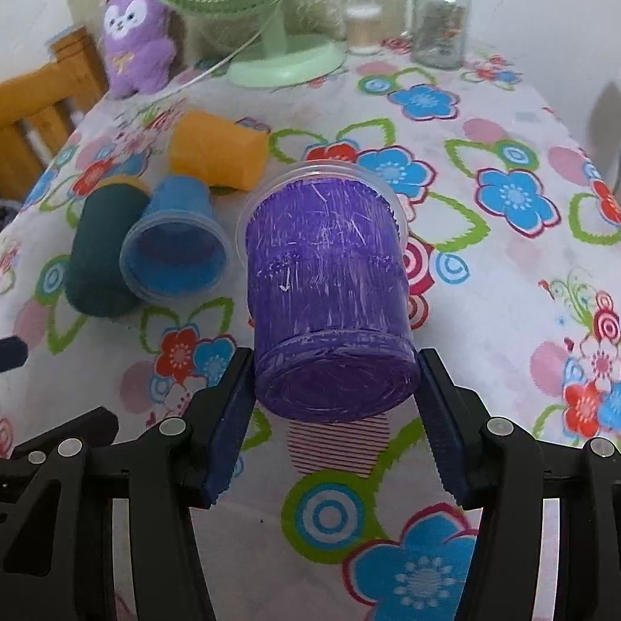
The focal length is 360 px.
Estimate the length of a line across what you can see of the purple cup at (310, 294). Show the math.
Real size ≈ 5.4 cm
Edges: (247, 300), (408, 286)
Apparent size = √((408 - 247)² + (300 - 286)²) = 162 px
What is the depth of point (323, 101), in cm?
39.7
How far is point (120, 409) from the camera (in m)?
0.201
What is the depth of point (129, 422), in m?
0.196
